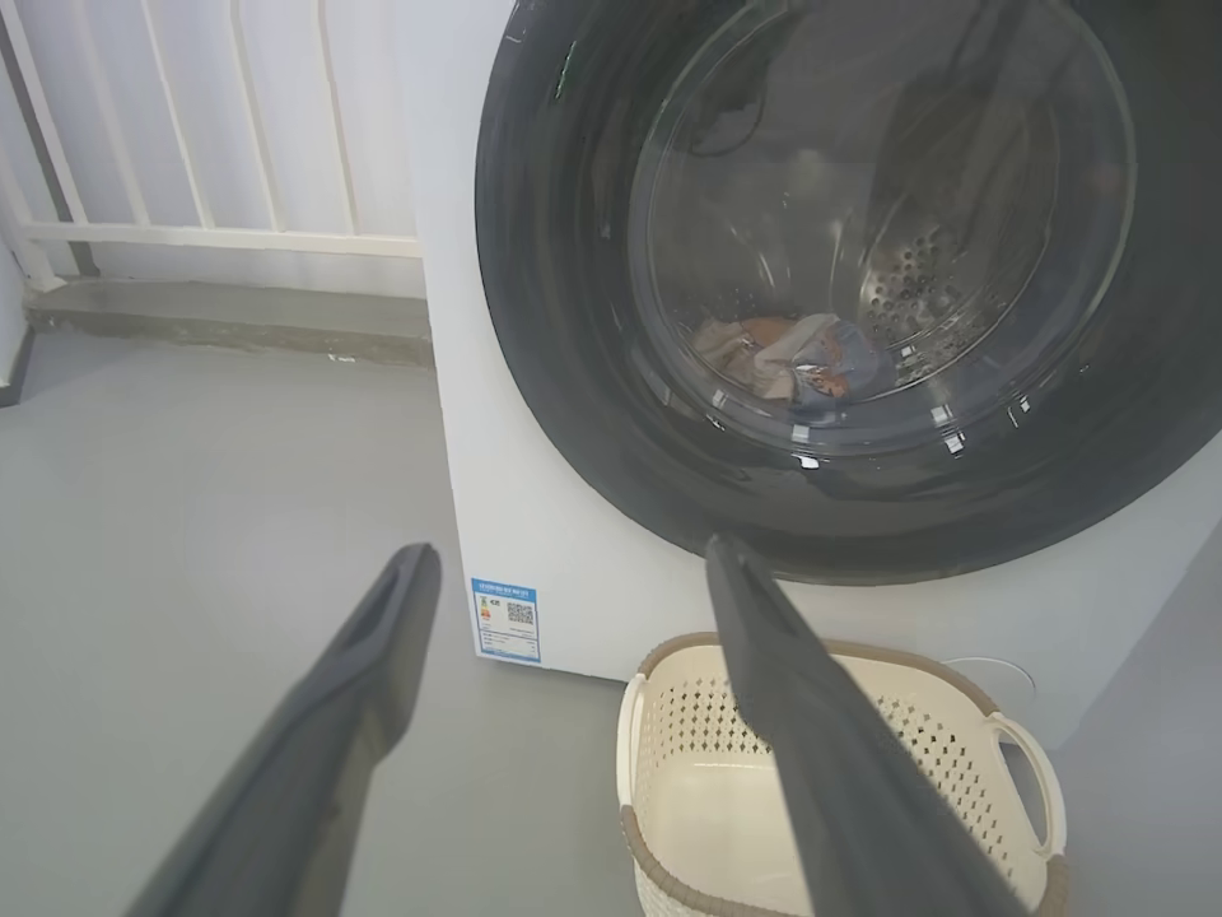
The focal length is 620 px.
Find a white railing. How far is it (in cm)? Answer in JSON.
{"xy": [33, 231], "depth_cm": 135.5}
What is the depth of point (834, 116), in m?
0.41
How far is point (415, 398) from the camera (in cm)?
118.8
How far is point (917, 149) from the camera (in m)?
0.41
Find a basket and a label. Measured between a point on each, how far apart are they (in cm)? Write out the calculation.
Basket: at (700, 794), depth: about 58.1 cm
Label: at (508, 609), depth: about 67.0 cm
Difference in the image plane: about 24.7 cm
Depth difference = 67.0 - 58.1 = 8.9 cm
Straight-line distance = sqrt(difference in the image plane^2 + depth difference^2) = sqrt(24.7^2 + 8.9^2) = 26.3 cm
